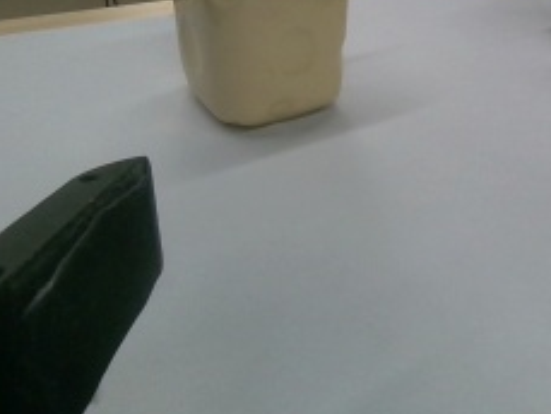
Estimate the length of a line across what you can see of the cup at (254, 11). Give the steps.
Actual span ≈ 9.5 cm
Edge pixels: (175, 14), (346, 8)
Span in the image = √((346 - 175)² + (14 - 8)²) = 171 px
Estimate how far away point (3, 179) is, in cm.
25.2
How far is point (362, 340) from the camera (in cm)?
19.0
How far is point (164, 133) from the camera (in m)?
0.29
